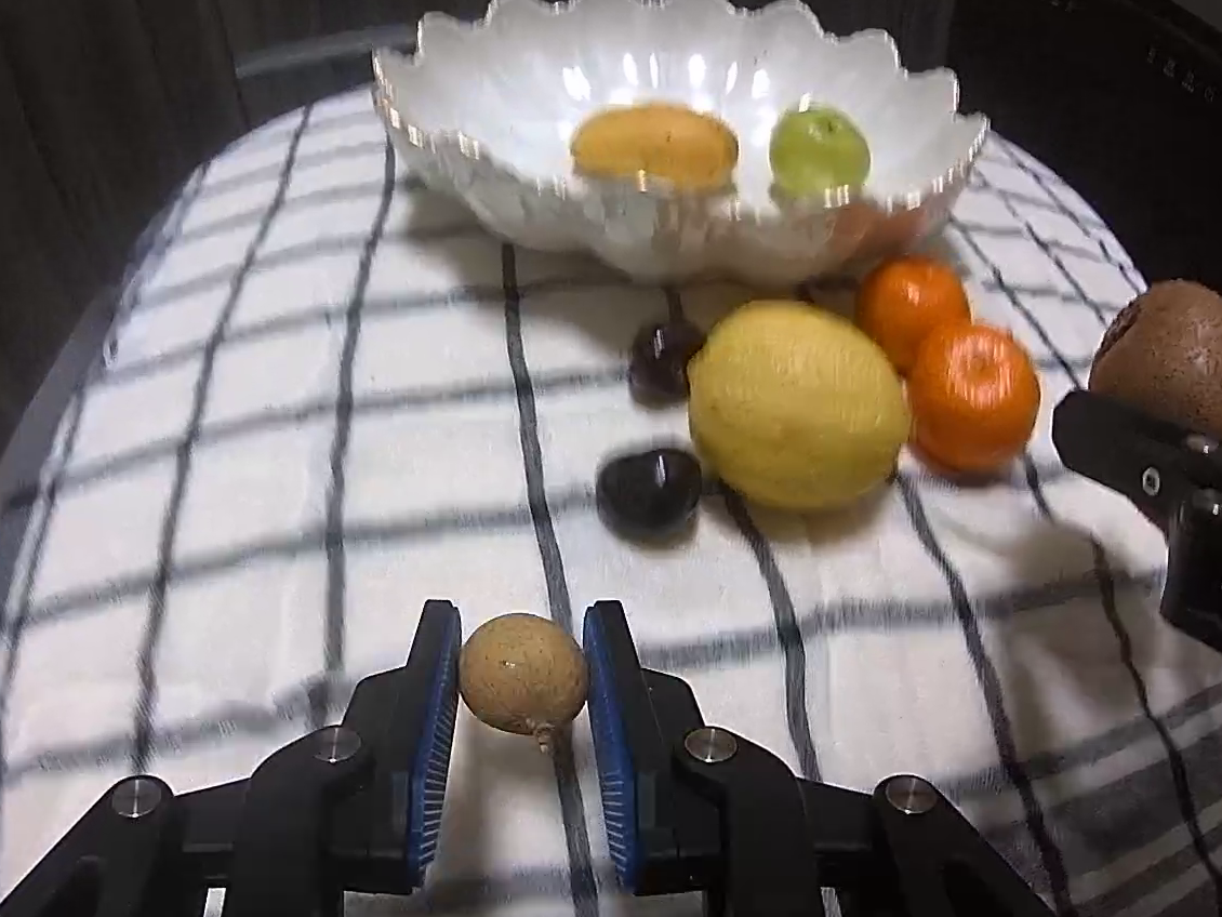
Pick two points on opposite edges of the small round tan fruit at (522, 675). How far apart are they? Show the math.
Physical size: about 2.1 cm
Edges: (499, 730), (547, 618)
Size in pixels = sqrt((547 - 499)^2 + (730 - 618)^2) = 122 px
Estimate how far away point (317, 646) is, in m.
0.16
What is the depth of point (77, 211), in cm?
88.0
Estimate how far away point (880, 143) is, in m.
0.29
